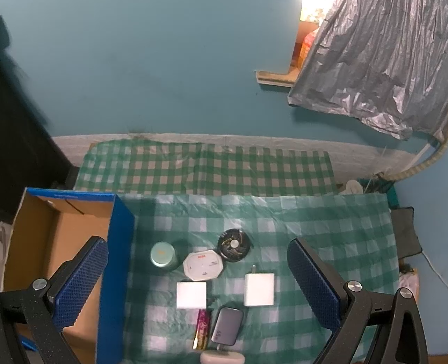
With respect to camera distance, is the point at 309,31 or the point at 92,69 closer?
the point at 309,31

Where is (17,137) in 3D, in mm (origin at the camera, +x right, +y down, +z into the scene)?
(-898, -200, 604)

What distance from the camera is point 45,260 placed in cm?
33.3

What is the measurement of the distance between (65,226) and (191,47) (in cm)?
59.4

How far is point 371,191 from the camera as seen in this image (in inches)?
43.26

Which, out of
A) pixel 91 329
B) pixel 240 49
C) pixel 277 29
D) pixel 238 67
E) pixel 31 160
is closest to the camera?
pixel 91 329

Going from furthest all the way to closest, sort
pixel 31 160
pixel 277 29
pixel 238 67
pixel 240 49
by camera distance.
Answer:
pixel 31 160
pixel 238 67
pixel 240 49
pixel 277 29

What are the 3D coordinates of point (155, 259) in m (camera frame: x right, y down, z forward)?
(-0.107, 0.124, 0.315)

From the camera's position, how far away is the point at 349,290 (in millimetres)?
67

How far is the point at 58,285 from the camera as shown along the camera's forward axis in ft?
0.188

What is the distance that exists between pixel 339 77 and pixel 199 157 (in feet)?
2.035

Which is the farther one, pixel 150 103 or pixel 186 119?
pixel 186 119

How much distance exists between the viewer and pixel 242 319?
298mm

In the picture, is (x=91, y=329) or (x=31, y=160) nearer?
(x=91, y=329)

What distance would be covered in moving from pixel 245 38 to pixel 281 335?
0.723 m

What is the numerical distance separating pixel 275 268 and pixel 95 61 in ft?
2.594

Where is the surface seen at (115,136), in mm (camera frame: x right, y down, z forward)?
(-500, -213, 892)

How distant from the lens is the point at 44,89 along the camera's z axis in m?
0.598

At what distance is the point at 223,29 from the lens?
0.499 m

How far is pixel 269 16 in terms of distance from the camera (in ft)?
1.490

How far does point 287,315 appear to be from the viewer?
1.095 feet

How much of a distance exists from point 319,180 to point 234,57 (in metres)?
0.601

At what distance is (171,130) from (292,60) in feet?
1.836
